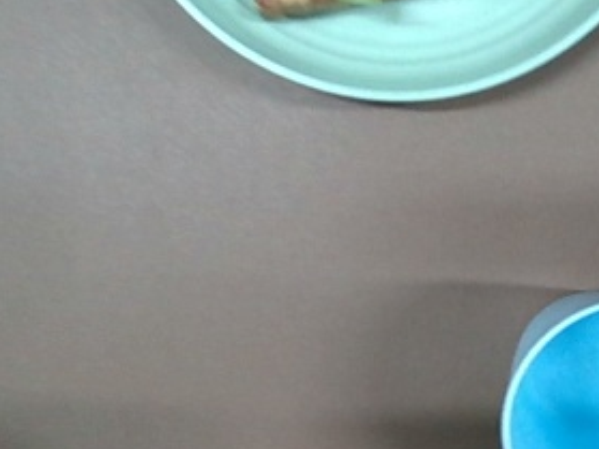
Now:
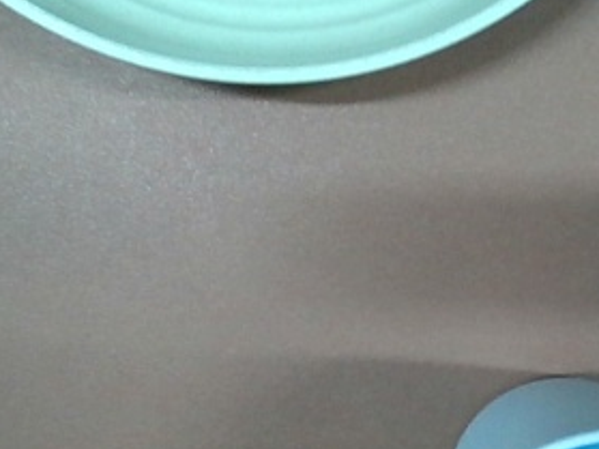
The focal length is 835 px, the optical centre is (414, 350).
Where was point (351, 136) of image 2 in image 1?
[448, 132]
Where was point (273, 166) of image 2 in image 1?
[396, 153]
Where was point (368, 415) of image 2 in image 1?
[458, 321]
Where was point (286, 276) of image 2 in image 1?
[404, 226]
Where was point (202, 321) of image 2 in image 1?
[347, 258]
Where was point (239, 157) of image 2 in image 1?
[373, 147]
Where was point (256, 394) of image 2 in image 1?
[383, 307]
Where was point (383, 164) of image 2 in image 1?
[469, 150]
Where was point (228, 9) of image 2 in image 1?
[372, 51]
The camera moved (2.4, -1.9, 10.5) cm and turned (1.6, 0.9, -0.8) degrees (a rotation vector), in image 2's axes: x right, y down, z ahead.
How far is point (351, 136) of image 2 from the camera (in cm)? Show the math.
Match in image 1: (448, 132)
Lens distortion: small
With the camera's turn undone = (448, 132) rotated by (-1.6, -0.9, 0.8) degrees = (438, 157)
Parallax in x = 438 − 351 = 87 px
Pixels from centre = 438 − 414 = 24 px
Depth = (focal length × move right − pixels from centre × move ahead) / parallax = (835 × 2.4 − 24 × 10.5) / 87 = (2004 − 252) / 87 = 1752 / 87 = 20.1 cm
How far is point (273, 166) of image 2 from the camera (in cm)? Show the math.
Match in image 1: (396, 153)
Lens distortion: small
With the camera's turn undone = (396, 153) rotated by (-1.6, -0.9, 0.8) degrees = (386, 177)
Parallax in x = 386 − 273 = 113 px
Pixels from centre = 386 − 414 = -28 px
Depth = (focal length × move right − pixels from centre × move ahead) / parallax = (835 × 2.4 − (-28) × 10.5) / 113 = (2004 − (-294)) / 113 = 2298 / 113 = 20.3 cm
